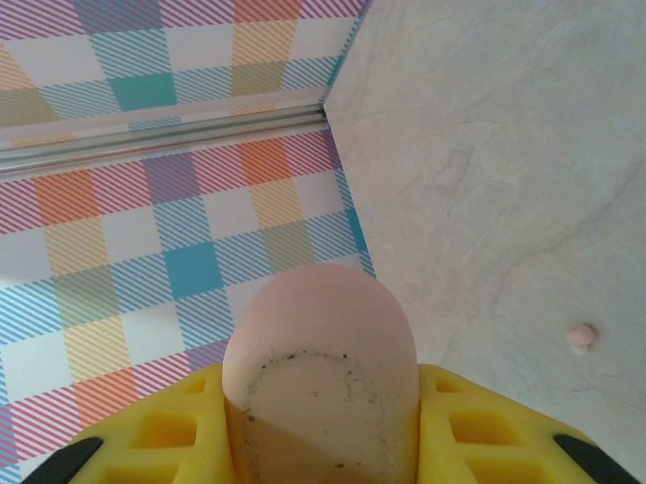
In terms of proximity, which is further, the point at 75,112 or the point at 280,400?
the point at 75,112

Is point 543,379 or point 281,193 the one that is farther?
point 281,193

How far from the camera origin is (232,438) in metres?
0.072

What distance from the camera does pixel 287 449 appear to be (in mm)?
68

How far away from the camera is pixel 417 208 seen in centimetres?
51.1

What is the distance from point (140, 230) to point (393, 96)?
476 mm

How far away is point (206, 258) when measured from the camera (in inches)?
27.78

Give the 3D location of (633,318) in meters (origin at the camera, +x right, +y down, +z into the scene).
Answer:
(0.222, 0.053, 0.276)

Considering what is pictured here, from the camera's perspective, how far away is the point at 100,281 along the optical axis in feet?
2.157

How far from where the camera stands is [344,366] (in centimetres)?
6.6

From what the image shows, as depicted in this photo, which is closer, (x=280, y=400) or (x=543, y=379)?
(x=280, y=400)

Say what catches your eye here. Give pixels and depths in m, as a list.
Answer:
- pale mottled tabletop (485, 151): 0.374 m

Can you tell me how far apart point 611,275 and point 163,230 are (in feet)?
2.101

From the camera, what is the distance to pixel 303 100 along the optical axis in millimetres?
758

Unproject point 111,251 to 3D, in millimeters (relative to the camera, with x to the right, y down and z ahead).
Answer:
(-352, 14, 671)

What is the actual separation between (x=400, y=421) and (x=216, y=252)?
0.673 metres

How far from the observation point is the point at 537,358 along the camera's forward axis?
371 millimetres

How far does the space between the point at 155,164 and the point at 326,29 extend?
380 millimetres
